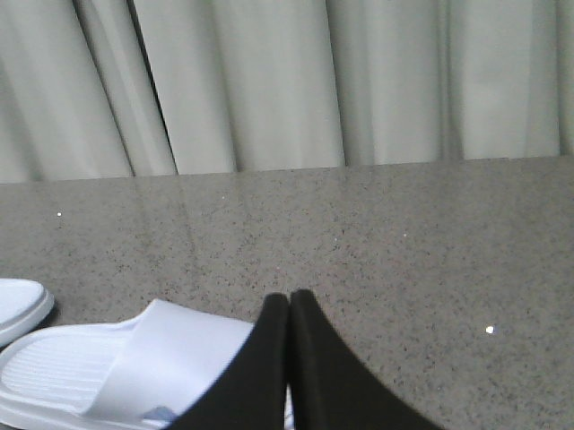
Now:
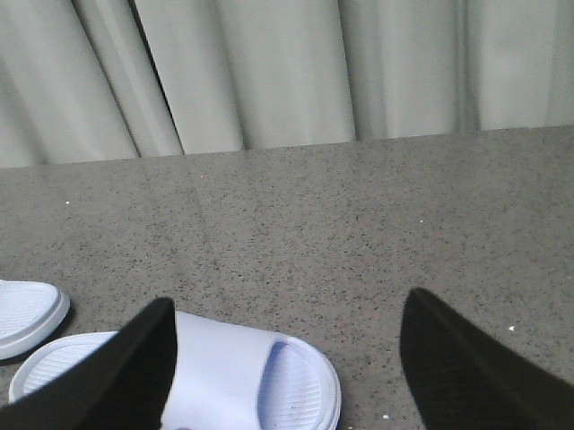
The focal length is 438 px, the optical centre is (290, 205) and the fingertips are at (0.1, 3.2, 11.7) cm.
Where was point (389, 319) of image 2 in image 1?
[371, 320]
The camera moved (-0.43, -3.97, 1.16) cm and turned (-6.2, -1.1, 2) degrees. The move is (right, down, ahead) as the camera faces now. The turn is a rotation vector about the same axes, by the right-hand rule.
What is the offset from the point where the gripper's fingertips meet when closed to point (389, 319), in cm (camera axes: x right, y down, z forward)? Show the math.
Same point in image 1: (371, 320)
Lens distortion: small
Without the rotation = (371, 320) rotated by (6.2, 1.1, -2) degrees = (381, 268)
Parallax in y = 268 - 319 = -51 px
Pixels from centre = 268 - 205 = 63 px
Depth = (focal length * move down - pixels from centre * move ahead) / parallax = (438 * (-3.97) - 63 * 1.16) / (-51) = (-1738.86 - 73.08) / (-51) = -1811.94 / (-51) = 35.5 cm
Right of the camera = (x - centre x) * depth / focal length = (389 - 290) * 35.5 / 438 = 8.0 cm
Down from the camera = (y - centre y) * depth / focal length = (319 - 205) * 35.5 / 438 = 9.2 cm
Offset = (right, down, depth) - fingertips = (8.0, 9.2, 35.5) - (0.1, 3.2, 11.7) = (7.9, 6.0, 23.8) cm
Would the fingertips close on that exact spot? no
